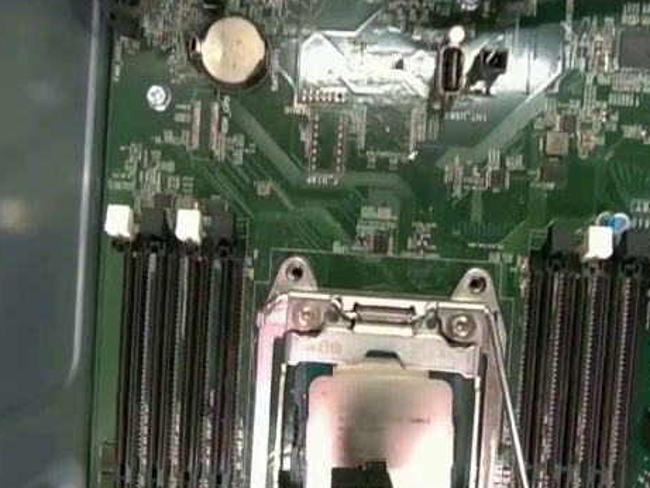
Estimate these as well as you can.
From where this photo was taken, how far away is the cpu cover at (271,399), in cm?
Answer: 17.2
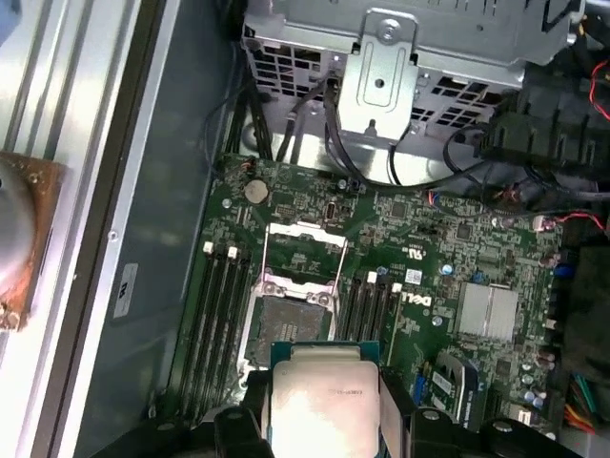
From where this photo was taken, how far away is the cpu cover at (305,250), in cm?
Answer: 32.3
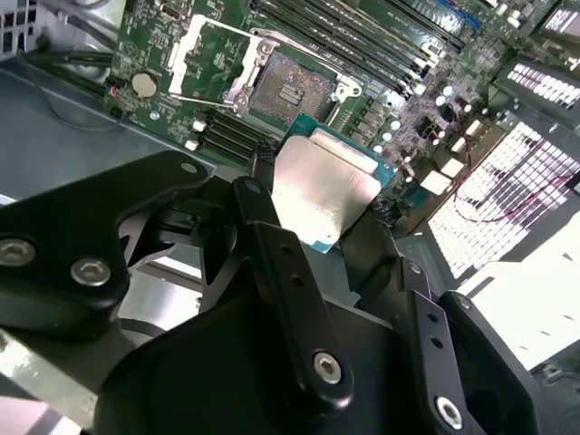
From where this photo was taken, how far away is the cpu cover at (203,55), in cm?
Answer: 29.1
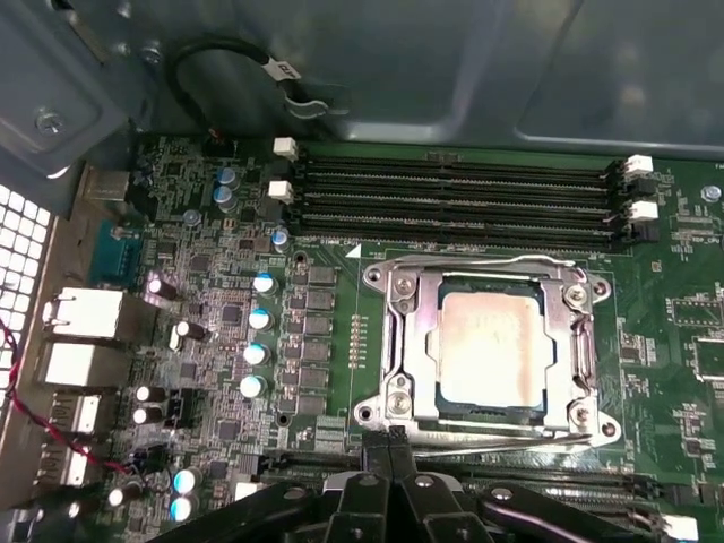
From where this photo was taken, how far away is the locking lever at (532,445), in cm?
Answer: 16.9
